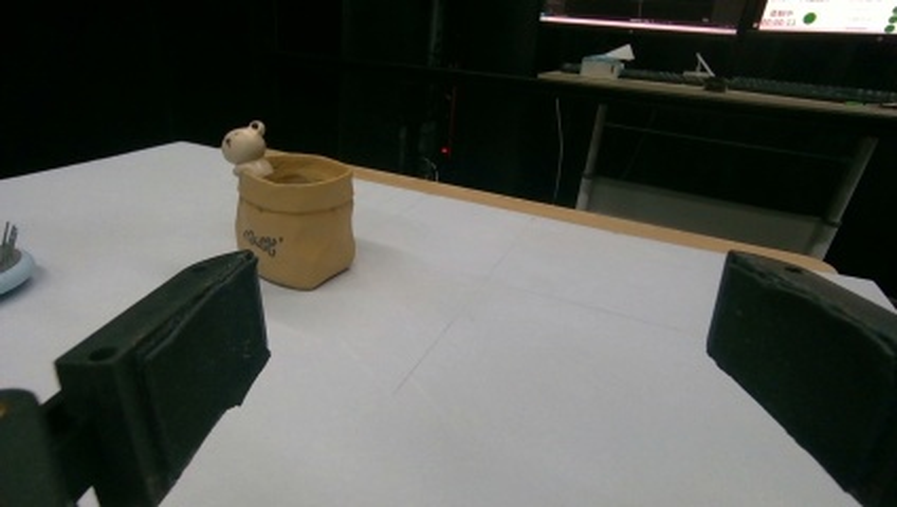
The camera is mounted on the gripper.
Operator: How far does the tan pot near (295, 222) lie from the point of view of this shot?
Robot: 0.297 m
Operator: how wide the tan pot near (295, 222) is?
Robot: 0.079 m
